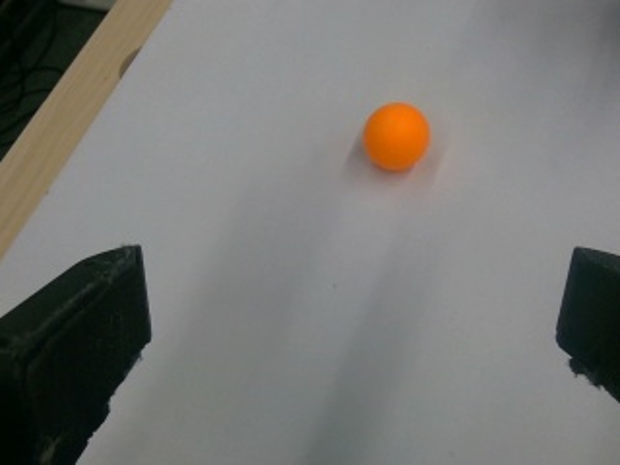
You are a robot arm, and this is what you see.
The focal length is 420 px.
Q1. Does the ball at 396,136 lie beyond 130 mm of the camera? Write 1 for yes and 0 for no.
A1. 1

Q2. Does the surface at 241,190 lie beyond 170 mm of the camera? Write 1 for yes and 0 for no.
A2. 1

Q3. Does the surface at 597,128 lie beyond 120 mm of the camera? Write 1 for yes and 0 for no.
A3. 1

